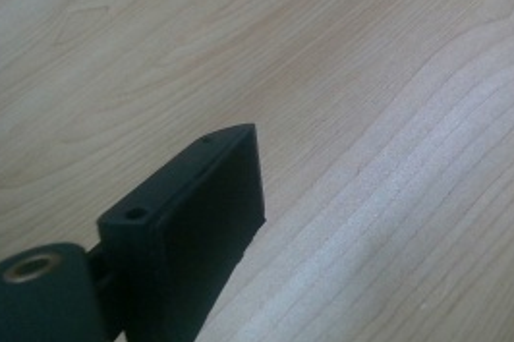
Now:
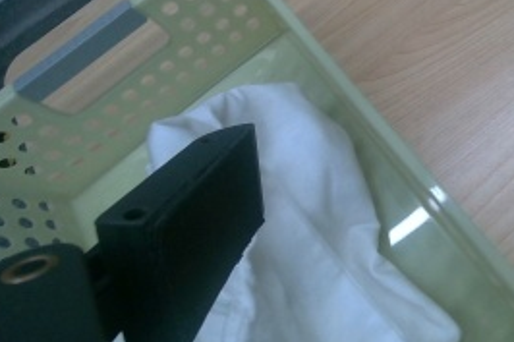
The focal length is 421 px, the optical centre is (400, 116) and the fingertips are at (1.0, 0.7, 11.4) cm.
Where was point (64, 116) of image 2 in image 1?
out of view
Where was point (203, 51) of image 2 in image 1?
out of view
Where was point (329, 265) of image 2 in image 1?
out of view
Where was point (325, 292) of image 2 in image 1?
out of view
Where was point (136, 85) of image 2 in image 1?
out of view
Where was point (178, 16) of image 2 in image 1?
out of view
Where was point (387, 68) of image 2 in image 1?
[41, 166]
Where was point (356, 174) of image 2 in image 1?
out of view
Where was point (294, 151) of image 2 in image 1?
out of view
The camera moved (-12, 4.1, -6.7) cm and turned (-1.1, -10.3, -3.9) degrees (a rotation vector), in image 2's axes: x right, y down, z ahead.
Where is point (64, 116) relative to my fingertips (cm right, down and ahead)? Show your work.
Match in image 1: out of view, so can't triangulate
Depth by eye ~ 25.3 cm
Right of the camera ~ -20.4 cm
Down from the camera ~ 0.0 cm
Offset = (right, down, depth) - fingertips = (-20.4, 0.0, 25.3) - (1.0, 0.7, 11.4) = (-21.4, -0.7, 13.9) cm
If I closed now, would that point be between the fingertips? no
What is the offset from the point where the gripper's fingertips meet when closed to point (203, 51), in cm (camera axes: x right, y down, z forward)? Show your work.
Match in image 1: out of view, so can't triangulate
Depth by eye ~ 28.0 cm
Right of the camera = (x - centre x) * depth / focal length = (203 - 400) * 28.0 / 421 = -13.1 cm
Down from the camera = (y - centre y) * depth / focal length = (51 - 116) * 28.0 / 421 = -4.3 cm
Offset = (right, down, depth) - fingertips = (-13.1, -4.3, 28.0) - (1.0, 0.7, 11.4) = (-14.1, -5.0, 16.6) cm
If I closed now, would that point be between the fingertips? no
